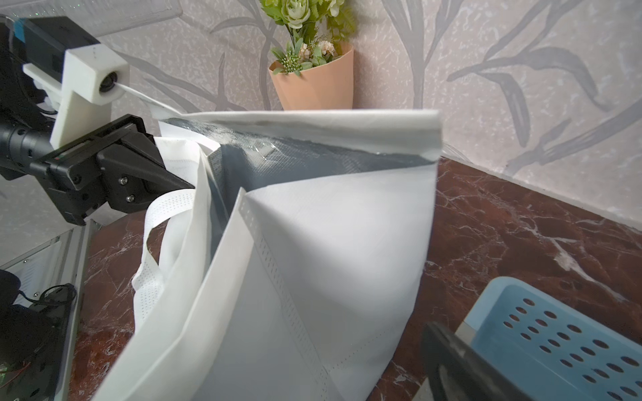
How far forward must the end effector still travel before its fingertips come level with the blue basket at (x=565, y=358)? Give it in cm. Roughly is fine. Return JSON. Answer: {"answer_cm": 6}
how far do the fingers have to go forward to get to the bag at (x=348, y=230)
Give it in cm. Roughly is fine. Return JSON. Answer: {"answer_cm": 2}
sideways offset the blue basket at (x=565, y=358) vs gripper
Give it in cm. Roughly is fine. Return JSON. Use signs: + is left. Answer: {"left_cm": -23}
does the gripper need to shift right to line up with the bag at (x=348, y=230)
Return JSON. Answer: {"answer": true}
